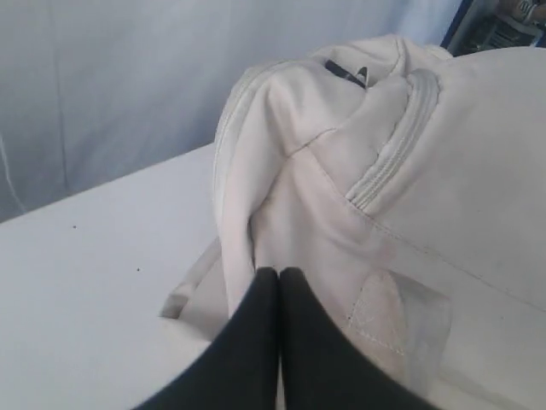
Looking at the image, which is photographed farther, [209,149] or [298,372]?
[209,149]

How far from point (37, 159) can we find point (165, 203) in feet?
0.41

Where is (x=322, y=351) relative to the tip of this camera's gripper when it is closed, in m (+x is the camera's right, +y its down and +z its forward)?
(0.008, -0.002, -0.044)

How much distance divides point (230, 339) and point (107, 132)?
374 mm

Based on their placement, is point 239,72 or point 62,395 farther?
point 239,72

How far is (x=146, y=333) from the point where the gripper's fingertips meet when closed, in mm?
181

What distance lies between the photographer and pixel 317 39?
57.9 cm

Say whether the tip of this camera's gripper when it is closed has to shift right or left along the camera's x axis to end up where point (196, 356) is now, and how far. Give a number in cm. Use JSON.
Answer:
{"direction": "left", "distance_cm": 4.8}

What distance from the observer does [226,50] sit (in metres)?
0.46

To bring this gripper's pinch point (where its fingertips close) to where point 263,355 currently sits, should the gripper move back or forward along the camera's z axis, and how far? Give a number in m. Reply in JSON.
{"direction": "back", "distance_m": 0.044}

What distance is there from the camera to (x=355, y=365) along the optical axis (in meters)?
0.07

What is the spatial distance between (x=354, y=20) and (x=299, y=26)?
0.14 meters

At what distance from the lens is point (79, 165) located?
0.41 meters

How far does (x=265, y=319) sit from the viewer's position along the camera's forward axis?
8.7cm

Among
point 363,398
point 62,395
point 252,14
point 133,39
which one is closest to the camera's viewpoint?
point 363,398

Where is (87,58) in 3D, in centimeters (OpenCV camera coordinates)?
(-15.2, -10.5, 34.9)

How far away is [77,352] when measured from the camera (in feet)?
0.83

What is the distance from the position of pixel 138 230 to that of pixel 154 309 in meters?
0.07

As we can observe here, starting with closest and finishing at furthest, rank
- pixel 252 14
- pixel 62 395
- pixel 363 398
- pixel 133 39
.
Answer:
pixel 363 398 → pixel 62 395 → pixel 133 39 → pixel 252 14

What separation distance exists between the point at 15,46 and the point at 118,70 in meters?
0.09

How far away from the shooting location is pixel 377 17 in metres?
0.68

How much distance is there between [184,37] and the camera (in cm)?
40.7

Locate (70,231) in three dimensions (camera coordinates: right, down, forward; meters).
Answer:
(-0.148, 0.034, 0.313)

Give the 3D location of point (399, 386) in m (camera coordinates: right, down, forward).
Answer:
(0.020, 0.031, 0.065)

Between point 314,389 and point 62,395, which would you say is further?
point 62,395

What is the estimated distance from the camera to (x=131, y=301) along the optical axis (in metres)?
0.28

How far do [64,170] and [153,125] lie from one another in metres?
0.10
